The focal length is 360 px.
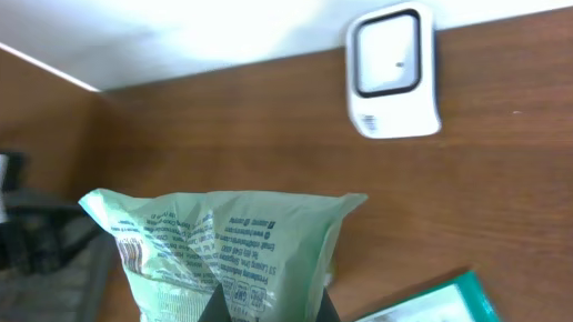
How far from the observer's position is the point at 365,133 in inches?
17.44

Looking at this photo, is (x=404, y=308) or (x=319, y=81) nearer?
(x=404, y=308)

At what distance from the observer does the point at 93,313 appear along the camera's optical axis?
0.63 m

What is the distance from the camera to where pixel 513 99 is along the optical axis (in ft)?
1.25

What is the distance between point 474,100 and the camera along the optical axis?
40.2cm

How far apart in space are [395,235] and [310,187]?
0.13m

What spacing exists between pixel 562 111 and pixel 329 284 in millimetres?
291

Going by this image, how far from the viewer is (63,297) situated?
58.5 centimetres

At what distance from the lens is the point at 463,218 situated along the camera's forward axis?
368 millimetres

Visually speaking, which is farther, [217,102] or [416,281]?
[217,102]

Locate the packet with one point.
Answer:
(224,264)

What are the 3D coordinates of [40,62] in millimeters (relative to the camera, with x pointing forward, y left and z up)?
(807, 573, 229)

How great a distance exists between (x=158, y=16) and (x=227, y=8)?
0.419 ft

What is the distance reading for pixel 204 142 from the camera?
24.51 inches

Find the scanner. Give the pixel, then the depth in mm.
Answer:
[392,68], 389 mm

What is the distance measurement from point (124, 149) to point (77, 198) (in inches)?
7.05

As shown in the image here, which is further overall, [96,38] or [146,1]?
[96,38]

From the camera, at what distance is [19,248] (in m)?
0.33

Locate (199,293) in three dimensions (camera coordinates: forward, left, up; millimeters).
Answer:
(99, 25, -38)
